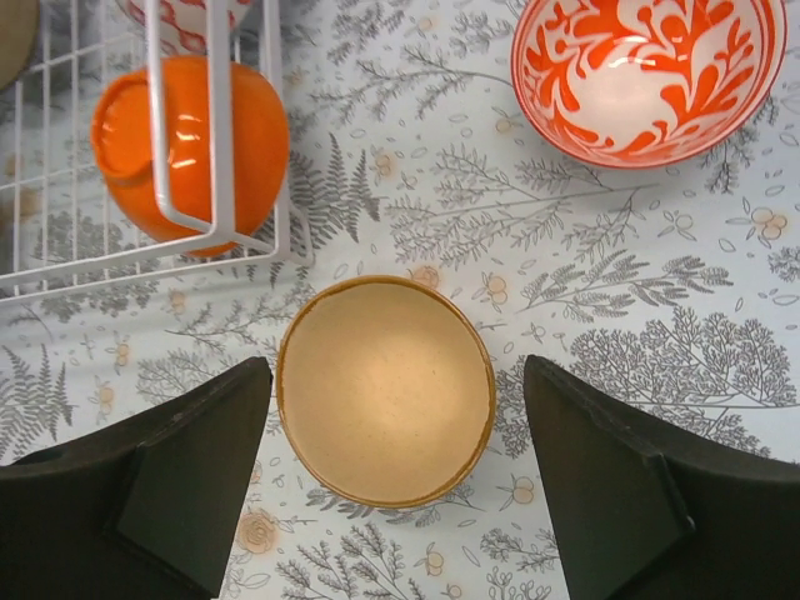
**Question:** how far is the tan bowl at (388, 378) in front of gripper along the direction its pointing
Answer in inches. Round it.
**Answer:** 3 inches.

